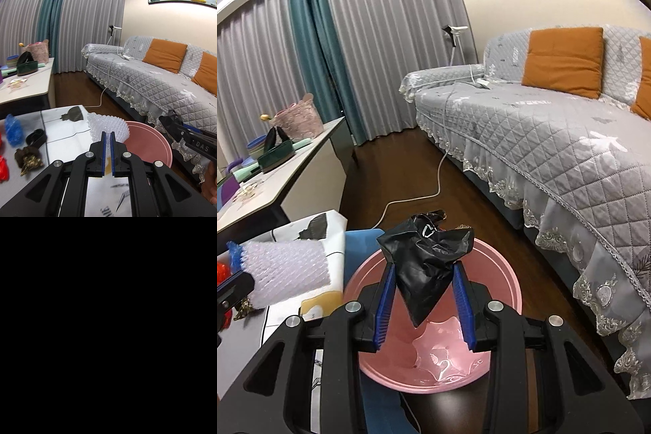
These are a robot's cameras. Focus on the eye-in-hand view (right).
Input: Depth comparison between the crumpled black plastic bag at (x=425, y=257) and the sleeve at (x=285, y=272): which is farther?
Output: That would be the sleeve.
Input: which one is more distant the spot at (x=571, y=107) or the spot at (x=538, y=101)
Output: The spot at (x=538, y=101), I'd say.
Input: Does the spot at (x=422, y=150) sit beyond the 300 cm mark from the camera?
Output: no
